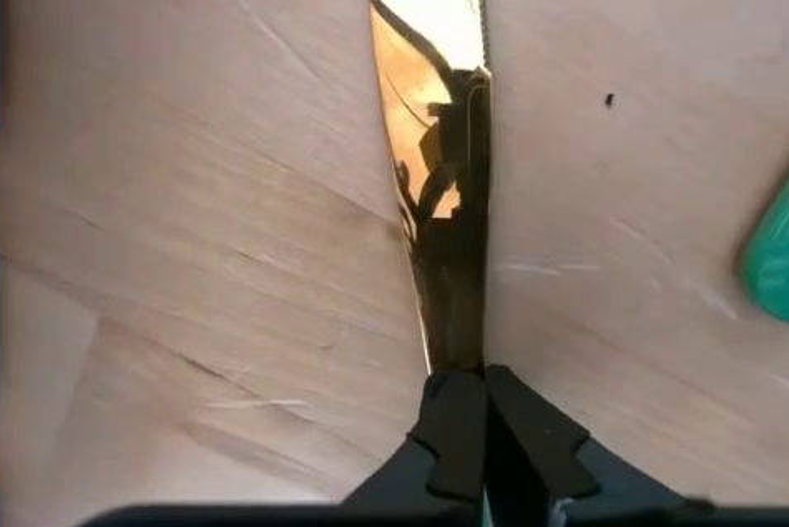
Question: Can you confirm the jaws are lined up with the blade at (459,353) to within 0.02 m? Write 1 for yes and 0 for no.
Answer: 1

